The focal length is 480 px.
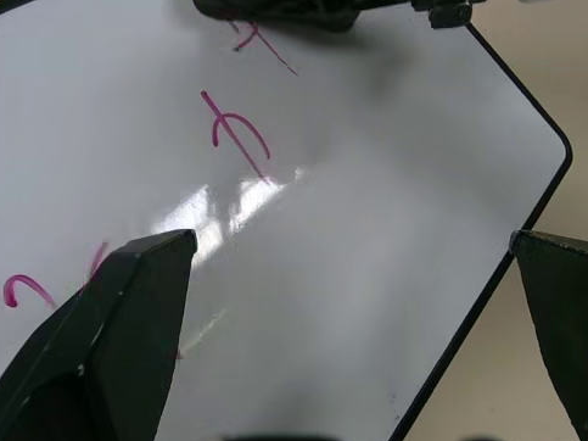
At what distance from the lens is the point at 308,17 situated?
0.566ft

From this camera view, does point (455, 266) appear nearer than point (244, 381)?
No

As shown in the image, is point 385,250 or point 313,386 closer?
point 313,386

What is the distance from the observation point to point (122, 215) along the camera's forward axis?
15.3 cm

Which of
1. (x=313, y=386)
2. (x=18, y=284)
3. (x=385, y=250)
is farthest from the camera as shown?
(x=385, y=250)

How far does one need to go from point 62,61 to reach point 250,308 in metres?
0.10

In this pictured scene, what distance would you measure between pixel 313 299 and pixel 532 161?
0.487 ft

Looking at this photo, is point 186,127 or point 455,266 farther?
point 455,266

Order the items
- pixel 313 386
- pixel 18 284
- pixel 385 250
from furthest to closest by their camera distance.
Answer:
pixel 385 250
pixel 313 386
pixel 18 284

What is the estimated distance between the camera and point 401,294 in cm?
18.7

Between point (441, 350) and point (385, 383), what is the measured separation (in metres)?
0.03

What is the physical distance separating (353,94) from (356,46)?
25mm

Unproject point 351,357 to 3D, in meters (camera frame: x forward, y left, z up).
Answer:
(0.172, -0.021, -0.049)

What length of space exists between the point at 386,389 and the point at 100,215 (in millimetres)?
115

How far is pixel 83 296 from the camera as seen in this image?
7.1 centimetres

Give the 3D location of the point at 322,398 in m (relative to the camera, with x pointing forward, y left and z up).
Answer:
(0.164, -0.010, -0.061)

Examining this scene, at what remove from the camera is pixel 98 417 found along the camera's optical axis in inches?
2.55

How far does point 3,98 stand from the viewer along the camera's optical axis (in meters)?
0.15

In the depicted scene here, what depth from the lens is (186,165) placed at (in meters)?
0.17

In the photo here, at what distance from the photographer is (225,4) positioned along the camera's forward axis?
0.591ft

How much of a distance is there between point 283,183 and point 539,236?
10.1 centimetres

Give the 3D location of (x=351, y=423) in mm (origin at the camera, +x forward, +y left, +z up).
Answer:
(166, -20, -70)

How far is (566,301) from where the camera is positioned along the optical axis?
0.08 m
